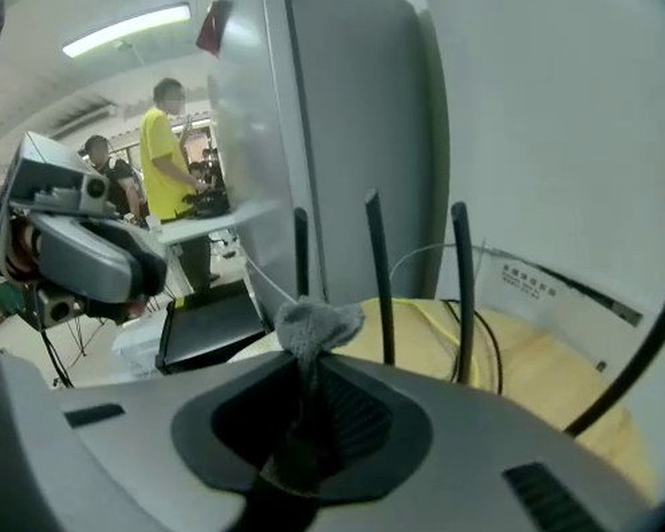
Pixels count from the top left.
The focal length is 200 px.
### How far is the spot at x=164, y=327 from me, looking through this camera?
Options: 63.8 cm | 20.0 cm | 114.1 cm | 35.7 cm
63.8 cm

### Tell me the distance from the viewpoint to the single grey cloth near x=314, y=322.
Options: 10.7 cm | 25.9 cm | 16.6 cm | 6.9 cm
10.7 cm

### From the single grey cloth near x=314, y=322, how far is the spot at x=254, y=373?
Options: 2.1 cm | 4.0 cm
4.0 cm

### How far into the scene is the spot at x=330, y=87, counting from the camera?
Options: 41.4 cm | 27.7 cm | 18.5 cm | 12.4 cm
27.7 cm

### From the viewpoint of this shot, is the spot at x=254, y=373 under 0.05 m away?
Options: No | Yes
No

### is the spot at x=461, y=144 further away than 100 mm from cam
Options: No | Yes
Yes

